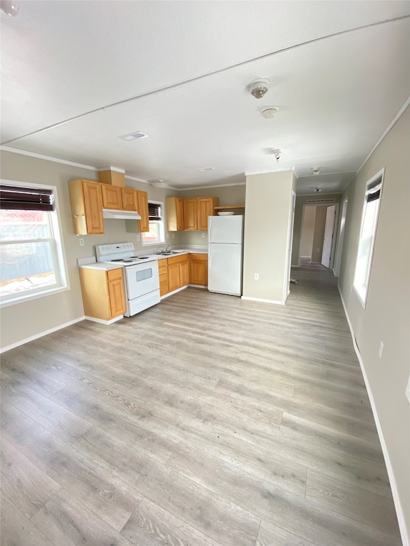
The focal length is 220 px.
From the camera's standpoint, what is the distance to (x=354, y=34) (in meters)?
1.09

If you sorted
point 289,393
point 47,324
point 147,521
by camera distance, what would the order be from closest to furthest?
point 147,521 → point 289,393 → point 47,324

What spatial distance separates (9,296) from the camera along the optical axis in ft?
9.20

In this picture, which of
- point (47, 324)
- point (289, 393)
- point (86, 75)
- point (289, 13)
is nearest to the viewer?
point (289, 13)

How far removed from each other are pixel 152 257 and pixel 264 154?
2.68 m

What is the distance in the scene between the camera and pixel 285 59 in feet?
4.14

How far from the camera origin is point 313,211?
8.99 m

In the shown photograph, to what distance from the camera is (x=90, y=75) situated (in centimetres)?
139

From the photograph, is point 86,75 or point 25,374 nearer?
point 86,75

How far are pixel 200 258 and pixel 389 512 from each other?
4.60 m

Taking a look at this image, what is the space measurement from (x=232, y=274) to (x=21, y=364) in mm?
3659

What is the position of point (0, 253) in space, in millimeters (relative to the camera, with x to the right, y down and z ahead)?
(-2533, -239, 2709)

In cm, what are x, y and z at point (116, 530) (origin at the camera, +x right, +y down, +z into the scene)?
(-46, 134, 113)

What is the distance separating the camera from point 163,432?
1.68 metres

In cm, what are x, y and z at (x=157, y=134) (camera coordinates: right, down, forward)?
(-50, -147, 232)

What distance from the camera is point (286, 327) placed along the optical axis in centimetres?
332

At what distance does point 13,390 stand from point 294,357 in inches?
116

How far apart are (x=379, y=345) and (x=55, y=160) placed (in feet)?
14.5

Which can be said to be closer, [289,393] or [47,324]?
[289,393]

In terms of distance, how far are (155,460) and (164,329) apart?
1918mm

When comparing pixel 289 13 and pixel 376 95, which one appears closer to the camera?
pixel 289 13

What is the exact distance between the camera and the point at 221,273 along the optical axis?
4.88 meters

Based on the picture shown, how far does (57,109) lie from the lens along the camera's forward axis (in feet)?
5.89
